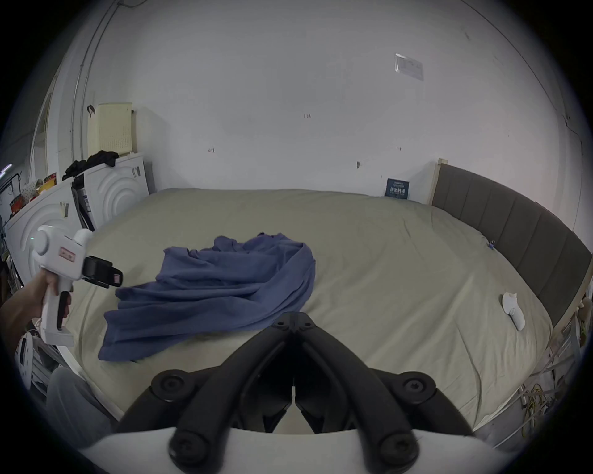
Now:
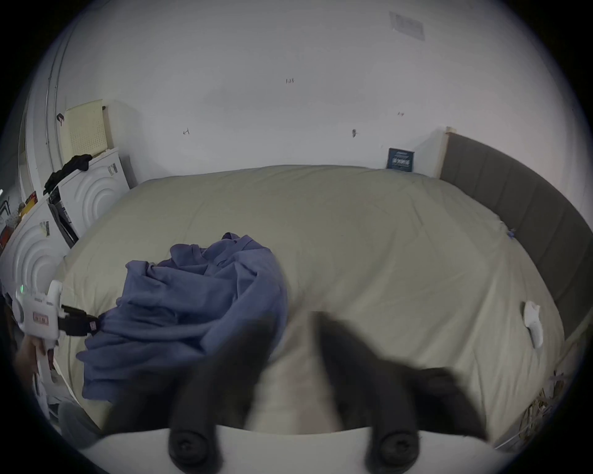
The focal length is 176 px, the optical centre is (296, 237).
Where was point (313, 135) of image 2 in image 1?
[323, 165]
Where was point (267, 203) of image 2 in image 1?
[287, 217]
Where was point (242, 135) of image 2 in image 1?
[262, 159]
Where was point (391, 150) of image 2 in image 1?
[389, 180]
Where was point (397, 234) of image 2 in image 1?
[389, 243]
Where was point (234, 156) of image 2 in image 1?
[253, 177]
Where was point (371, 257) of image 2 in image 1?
[369, 256]
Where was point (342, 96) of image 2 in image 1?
[349, 132]
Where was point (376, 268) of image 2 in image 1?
[372, 263]
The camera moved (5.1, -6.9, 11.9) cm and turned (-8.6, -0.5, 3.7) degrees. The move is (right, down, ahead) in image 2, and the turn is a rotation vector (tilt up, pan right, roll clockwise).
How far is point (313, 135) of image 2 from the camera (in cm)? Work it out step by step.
In image 1: (323, 165)
Lens distortion: too large to triangulate
Depth by eye ≈ 83.1 cm
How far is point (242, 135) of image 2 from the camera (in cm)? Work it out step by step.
In image 1: (262, 159)
Lens distortion: too large to triangulate
Depth by eye ≈ 83.4 cm
